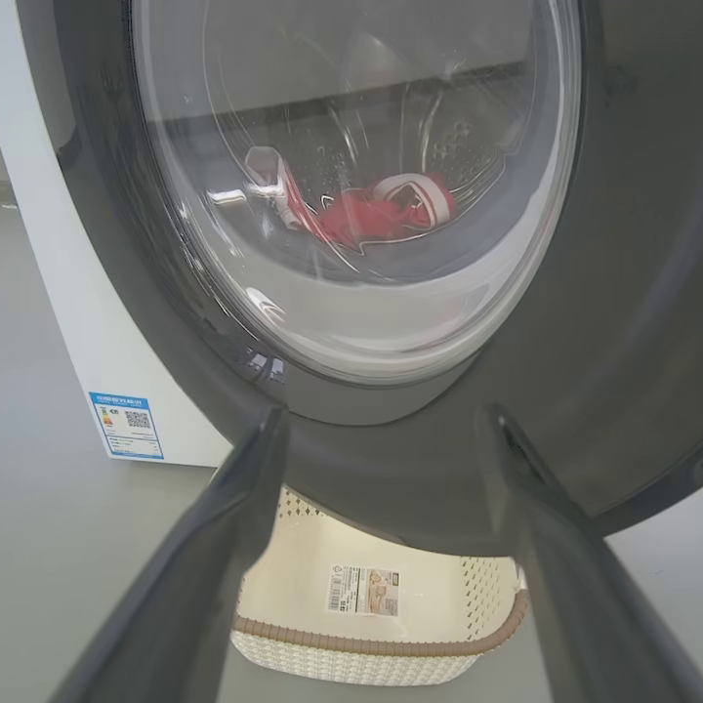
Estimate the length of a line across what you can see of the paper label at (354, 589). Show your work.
True size: about 8.2 cm
Opposite edges: (328, 588), (399, 593)
Size in the image = sqrt((399 - 328)^2 + (593 - 588)^2) = 71 px
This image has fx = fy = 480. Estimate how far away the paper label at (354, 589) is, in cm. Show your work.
Depth = focal length * true size / size in the image = 480 * 8.2 / 71 = 55.4 cm
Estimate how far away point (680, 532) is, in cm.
67.4
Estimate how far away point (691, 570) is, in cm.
62.7
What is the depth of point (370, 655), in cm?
36.5
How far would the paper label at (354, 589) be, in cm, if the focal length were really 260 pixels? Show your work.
Depth = focal length * true size / size in the image = 260 * 8.2 / 71 = 30.0 cm
